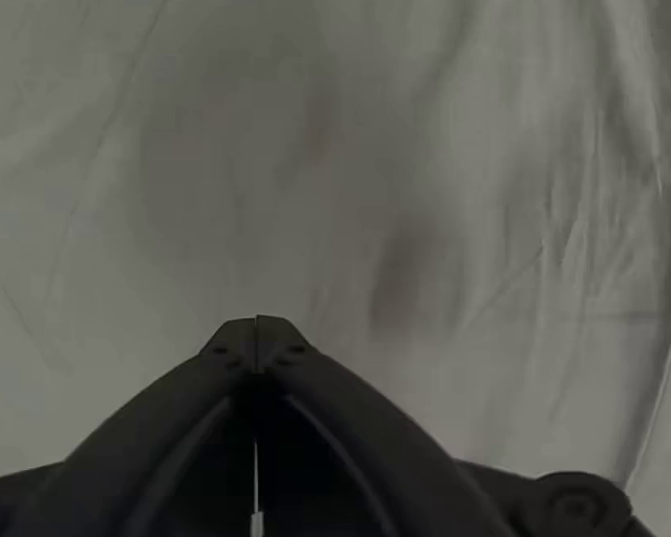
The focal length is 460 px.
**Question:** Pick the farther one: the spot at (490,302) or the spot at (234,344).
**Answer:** The spot at (490,302)

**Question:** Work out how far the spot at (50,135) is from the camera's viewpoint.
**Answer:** About 0.180 metres

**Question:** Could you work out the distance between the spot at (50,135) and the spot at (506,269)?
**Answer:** About 0.200 metres

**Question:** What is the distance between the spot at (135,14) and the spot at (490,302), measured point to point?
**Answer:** About 0.194 metres

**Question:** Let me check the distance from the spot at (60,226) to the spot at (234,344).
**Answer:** About 0.128 metres

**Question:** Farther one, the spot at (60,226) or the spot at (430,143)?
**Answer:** The spot at (60,226)

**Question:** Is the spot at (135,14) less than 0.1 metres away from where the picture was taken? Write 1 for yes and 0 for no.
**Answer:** 0

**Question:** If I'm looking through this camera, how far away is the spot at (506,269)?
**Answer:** About 0.141 metres

